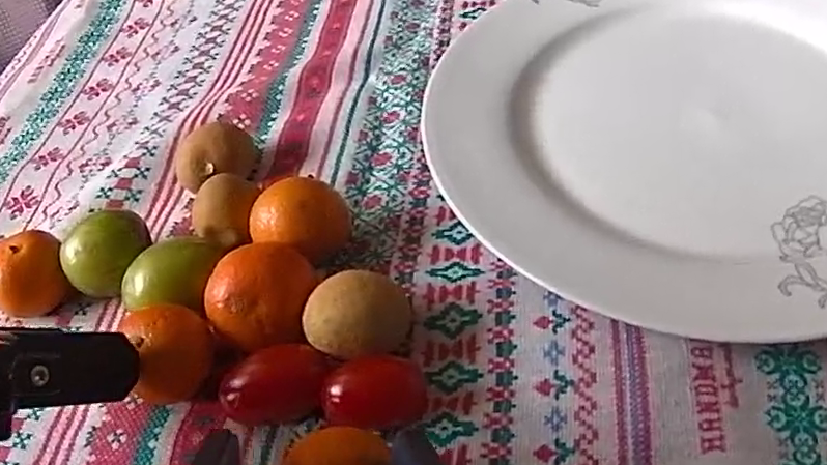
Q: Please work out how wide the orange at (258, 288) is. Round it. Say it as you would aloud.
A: one inch
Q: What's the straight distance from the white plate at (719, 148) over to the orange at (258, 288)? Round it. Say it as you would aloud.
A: six inches
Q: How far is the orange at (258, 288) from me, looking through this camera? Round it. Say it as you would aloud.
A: nine inches
